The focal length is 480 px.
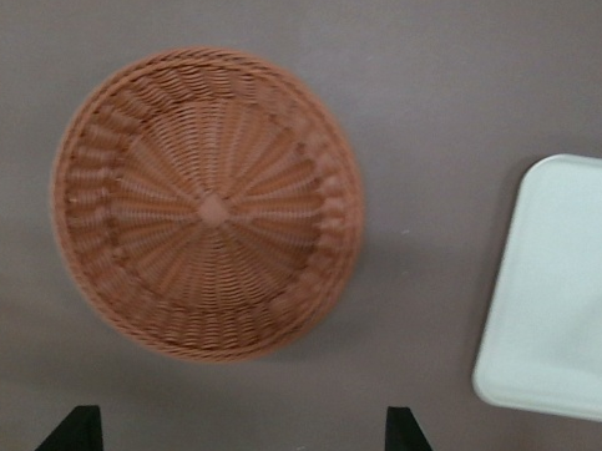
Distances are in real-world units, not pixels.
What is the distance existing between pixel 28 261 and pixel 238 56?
12.75 inches

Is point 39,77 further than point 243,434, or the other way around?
point 243,434

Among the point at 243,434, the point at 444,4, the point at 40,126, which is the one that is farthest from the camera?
the point at 243,434

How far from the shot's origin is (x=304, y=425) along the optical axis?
1.766 feet

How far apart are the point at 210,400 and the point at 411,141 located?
358mm

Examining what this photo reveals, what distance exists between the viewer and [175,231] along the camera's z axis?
0.495 meters

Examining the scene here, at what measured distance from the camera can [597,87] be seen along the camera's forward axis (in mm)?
472

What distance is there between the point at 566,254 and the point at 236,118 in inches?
14.05

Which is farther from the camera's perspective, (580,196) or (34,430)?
(34,430)

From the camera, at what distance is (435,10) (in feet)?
1.532

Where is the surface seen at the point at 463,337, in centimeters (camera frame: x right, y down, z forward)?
(17.3, 11.9, 51.4)

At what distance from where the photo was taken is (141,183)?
492mm

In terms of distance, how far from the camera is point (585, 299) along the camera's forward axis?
50.1 centimetres

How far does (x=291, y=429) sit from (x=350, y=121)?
345mm

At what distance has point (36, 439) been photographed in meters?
0.556

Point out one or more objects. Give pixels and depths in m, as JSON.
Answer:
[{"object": "basket", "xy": [208, 203], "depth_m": 0.486}, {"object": "tray", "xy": [566, 292], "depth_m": 0.500}]

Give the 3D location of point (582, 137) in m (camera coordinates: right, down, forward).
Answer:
(0.270, -0.084, 0.478)

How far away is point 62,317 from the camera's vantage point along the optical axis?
0.530 m
